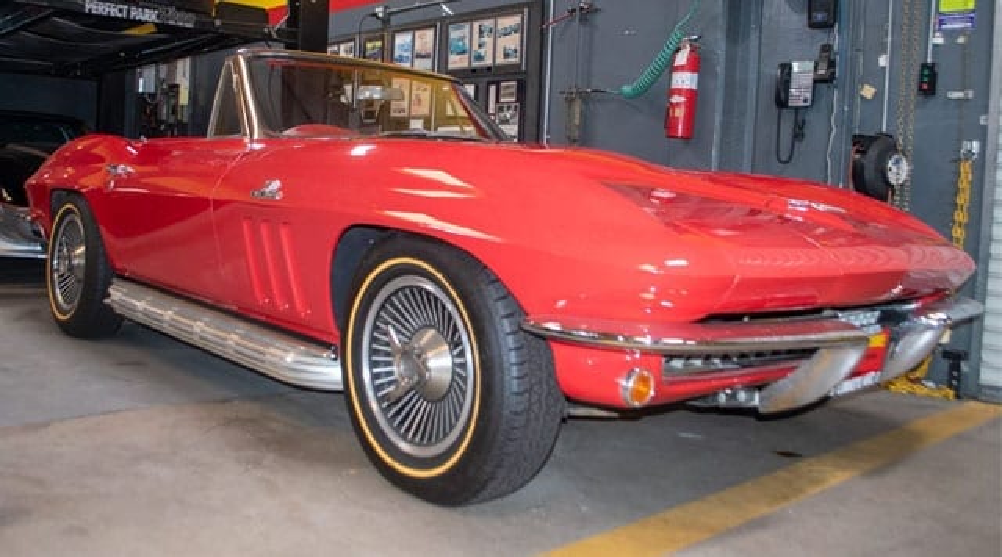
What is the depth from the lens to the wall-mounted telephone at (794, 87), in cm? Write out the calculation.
Opposite edges: (795, 60), (795, 108)
Physical size parallel to the image plane ≈ 28.8 cm
Apparent size = 108 - 60 = 48 px
Focal length ≈ 880 px
Distance = focal length · physical size / apparent size = 880 · 28.8 / 48 = 528.0 cm
